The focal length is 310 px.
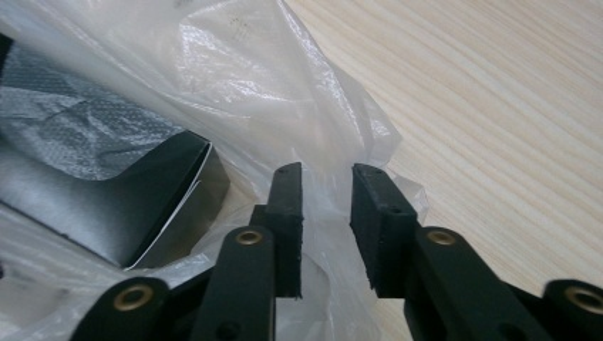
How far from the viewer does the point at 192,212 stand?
128 mm

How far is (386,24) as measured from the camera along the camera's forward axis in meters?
0.201

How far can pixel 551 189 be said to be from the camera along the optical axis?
0.584 feet

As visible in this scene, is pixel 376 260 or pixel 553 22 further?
pixel 553 22

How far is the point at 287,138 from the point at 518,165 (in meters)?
0.136

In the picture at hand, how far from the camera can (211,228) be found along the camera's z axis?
0.543ft

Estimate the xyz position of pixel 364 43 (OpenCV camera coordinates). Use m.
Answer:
(0.040, -0.080, 0.195)

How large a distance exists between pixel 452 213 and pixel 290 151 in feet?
0.313

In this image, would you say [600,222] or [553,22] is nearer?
[600,222]

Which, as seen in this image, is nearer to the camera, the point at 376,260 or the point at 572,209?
the point at 376,260

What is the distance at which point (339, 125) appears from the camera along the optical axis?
18.2 centimetres

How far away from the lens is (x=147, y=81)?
0.185 metres

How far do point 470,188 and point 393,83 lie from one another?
2.98 inches

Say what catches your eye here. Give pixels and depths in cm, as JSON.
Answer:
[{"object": "bag", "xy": [249, 70], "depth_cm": 19.1}, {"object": "box", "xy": [128, 206], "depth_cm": 10.3}]

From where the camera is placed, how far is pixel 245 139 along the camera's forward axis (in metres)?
0.179

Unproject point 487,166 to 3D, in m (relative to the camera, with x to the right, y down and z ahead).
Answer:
(0.108, -0.002, 0.178)

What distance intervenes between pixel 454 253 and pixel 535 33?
223 millimetres

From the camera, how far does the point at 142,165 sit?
0.367 ft
